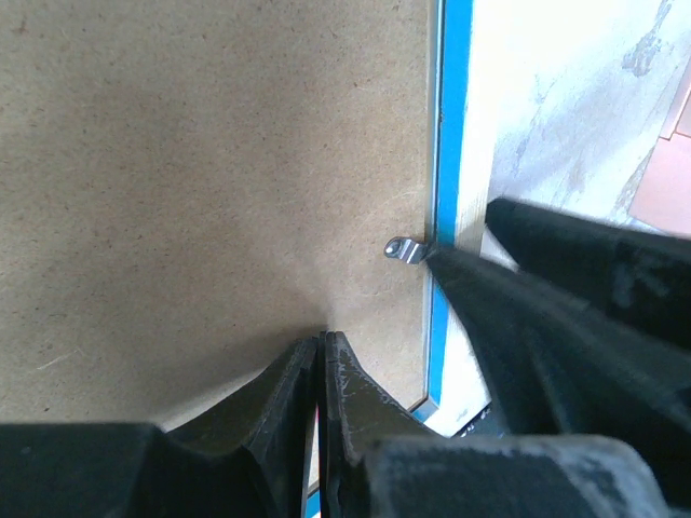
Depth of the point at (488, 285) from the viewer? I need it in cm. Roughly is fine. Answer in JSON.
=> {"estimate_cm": 14}
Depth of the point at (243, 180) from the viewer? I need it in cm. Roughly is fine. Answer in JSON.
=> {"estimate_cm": 10}
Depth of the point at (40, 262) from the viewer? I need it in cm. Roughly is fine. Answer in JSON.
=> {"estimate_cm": 8}
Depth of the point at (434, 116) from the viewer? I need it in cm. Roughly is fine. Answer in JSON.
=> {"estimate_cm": 13}
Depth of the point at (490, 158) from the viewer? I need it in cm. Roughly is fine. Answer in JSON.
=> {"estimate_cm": 14}
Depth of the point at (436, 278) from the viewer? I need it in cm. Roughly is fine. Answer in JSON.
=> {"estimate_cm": 16}
